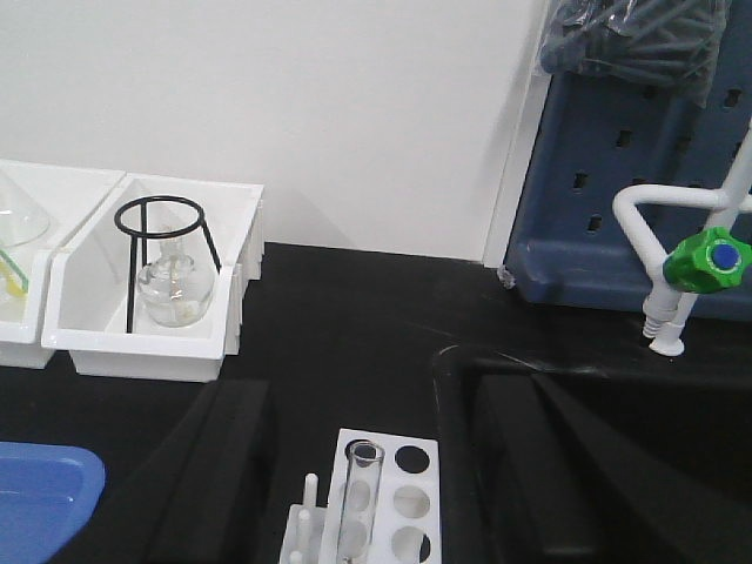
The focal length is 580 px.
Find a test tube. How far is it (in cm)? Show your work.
Location: (364, 452)
Edge pixels: (343, 501), (376, 504)
Size in the image = √((376 - 343)² + (504 - 501)²) = 33 px
Physical size ≈ 2.0 cm
Depth = focal length · physical size / size in the image = 580 · 2.0 / 33 = 35.2 cm
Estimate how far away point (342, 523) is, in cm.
34.4
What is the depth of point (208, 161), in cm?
72.5
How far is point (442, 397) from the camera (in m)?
0.569
